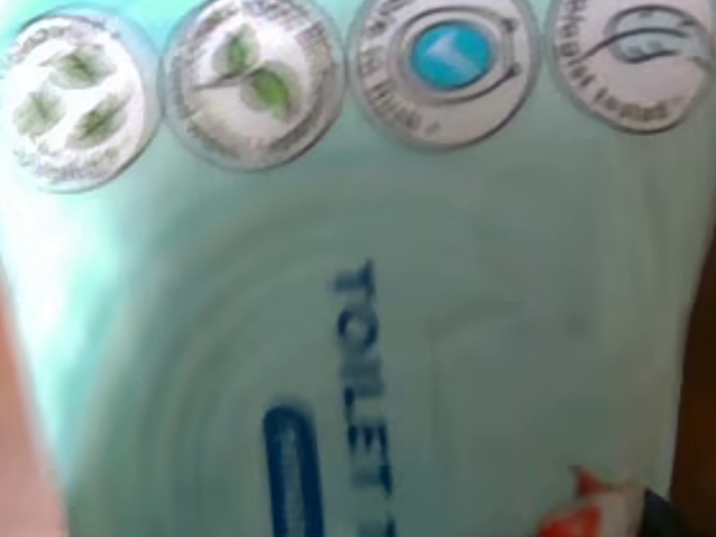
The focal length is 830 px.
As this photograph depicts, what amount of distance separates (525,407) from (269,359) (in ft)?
0.075

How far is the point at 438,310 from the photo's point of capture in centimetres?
7.3

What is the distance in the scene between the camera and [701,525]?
0.322ft

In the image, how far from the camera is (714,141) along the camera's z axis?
0.287ft

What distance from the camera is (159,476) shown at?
7.4cm

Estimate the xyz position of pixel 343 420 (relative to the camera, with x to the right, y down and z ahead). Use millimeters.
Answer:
(-1, 13, 72)

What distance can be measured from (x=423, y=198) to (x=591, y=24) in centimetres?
2.2

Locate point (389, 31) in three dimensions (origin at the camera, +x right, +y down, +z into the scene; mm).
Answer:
(3, -21, 73)

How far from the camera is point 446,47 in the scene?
0.073 metres

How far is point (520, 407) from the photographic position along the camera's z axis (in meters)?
0.073

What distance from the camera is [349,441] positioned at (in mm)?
72

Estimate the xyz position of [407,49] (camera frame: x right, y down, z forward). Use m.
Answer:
(0.004, -0.019, 0.073)

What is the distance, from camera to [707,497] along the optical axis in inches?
3.83

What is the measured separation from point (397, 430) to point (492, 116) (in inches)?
1.13

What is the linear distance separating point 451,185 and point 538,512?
0.098 feet

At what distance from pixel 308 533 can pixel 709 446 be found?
5.1 cm

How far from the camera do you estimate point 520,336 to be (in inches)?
2.89
